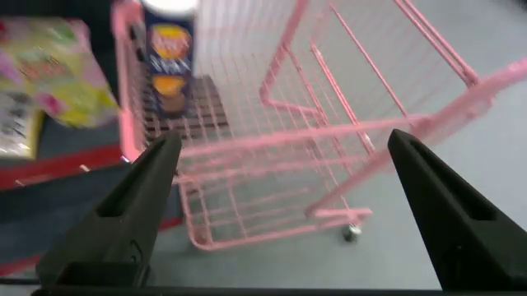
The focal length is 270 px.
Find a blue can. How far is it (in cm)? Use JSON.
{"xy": [169, 15], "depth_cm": 30.7}
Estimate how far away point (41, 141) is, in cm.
53.5
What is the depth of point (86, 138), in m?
0.549
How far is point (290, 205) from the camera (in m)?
1.006
